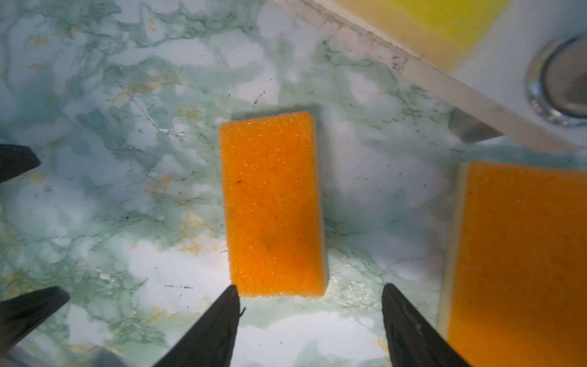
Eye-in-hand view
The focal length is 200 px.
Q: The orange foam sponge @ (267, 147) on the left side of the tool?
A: yes
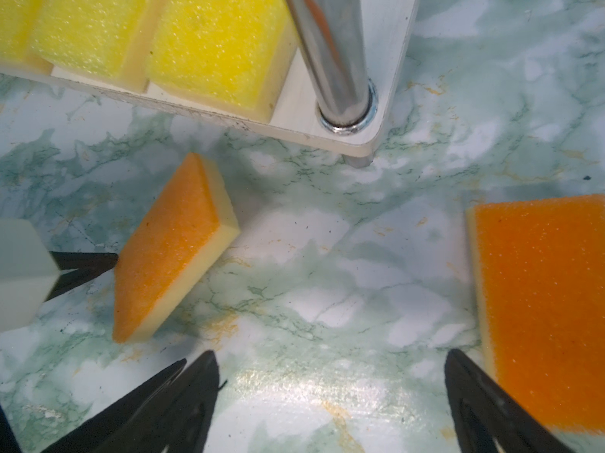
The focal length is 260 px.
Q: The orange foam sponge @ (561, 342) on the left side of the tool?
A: no
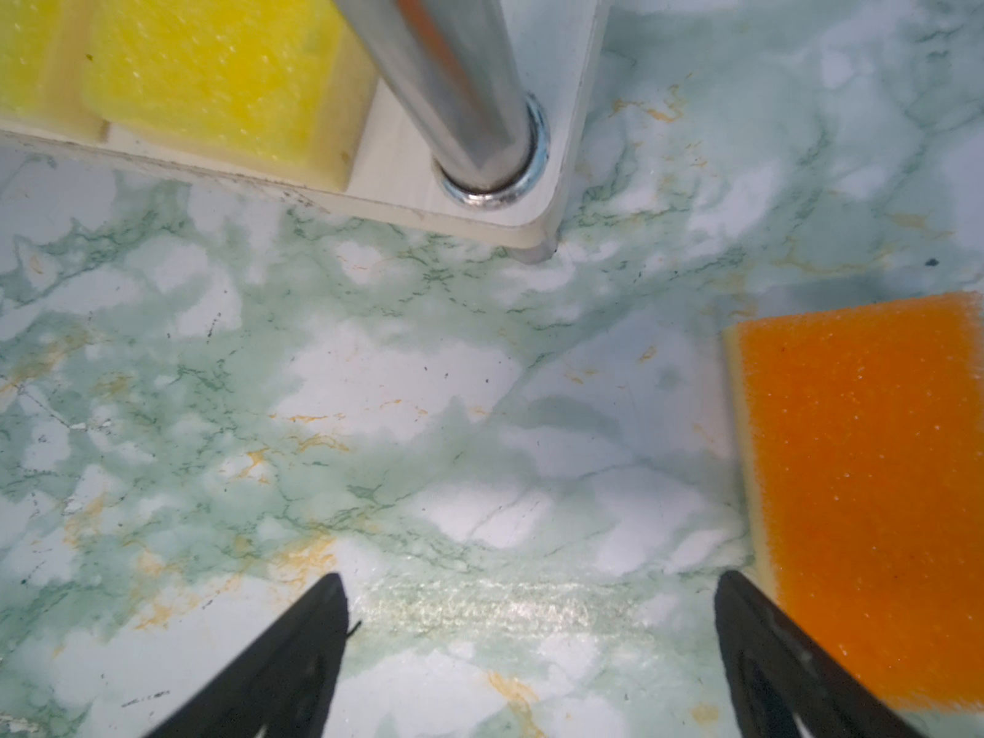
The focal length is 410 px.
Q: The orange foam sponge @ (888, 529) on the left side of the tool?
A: no
